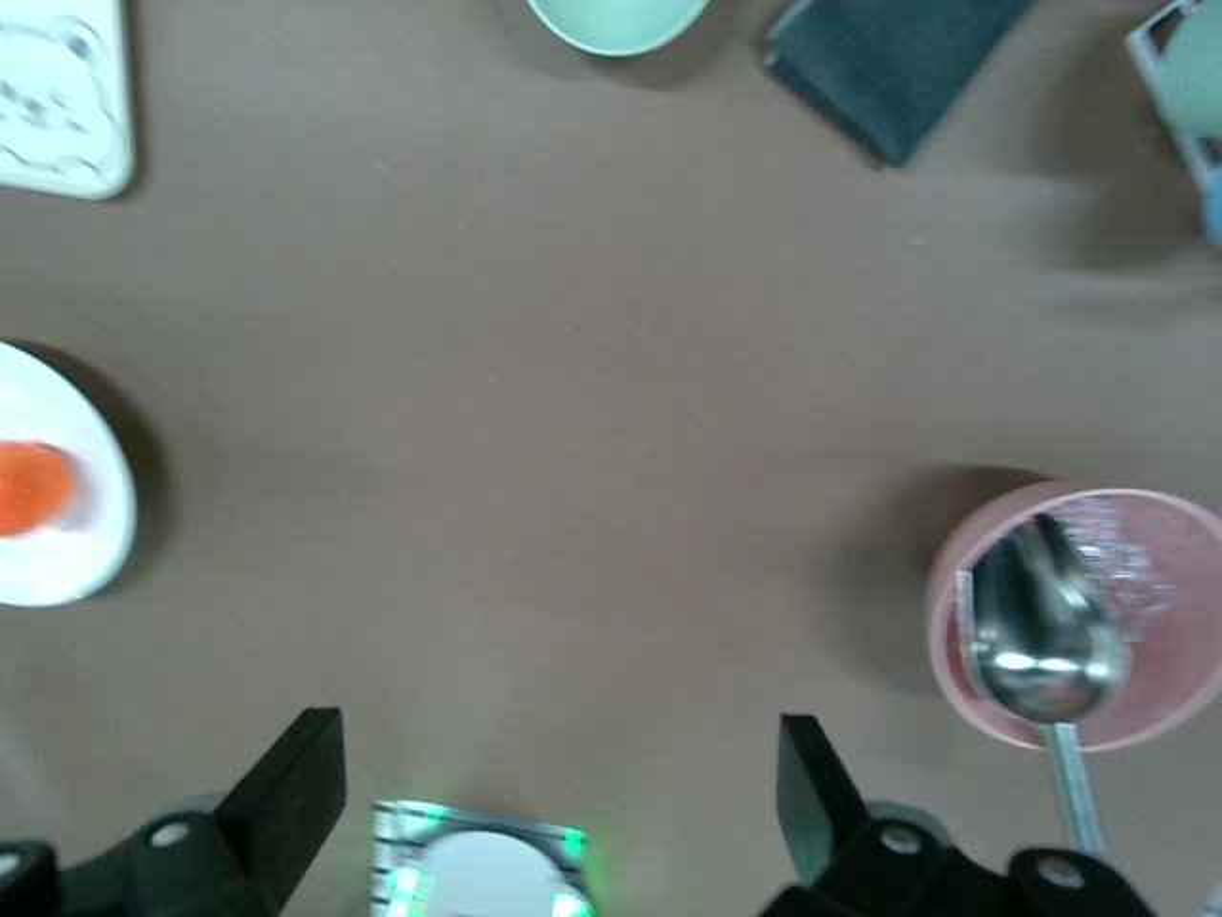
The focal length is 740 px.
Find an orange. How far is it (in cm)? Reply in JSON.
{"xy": [35, 472], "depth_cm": 56.0}
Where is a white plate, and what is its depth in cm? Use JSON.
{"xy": [52, 564], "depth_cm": 60.8}
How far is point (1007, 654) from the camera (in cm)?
51.6
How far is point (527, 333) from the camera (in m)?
0.539
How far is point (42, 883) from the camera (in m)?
0.099
